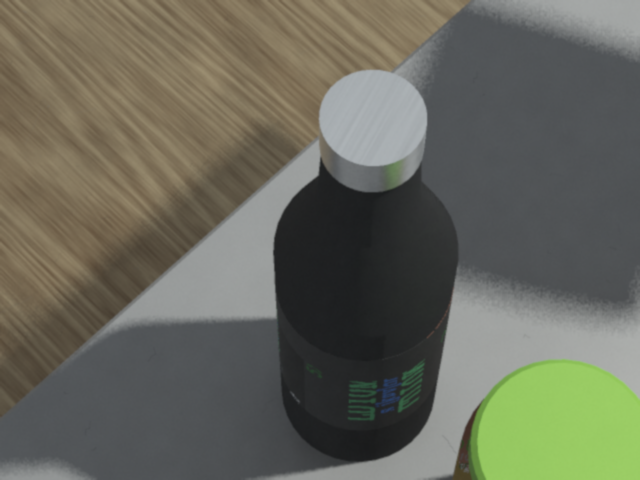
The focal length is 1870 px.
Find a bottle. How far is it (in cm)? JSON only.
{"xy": [364, 276], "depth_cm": 57.2}
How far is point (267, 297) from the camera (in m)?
0.746
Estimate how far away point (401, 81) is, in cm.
52.4
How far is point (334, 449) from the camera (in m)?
0.709
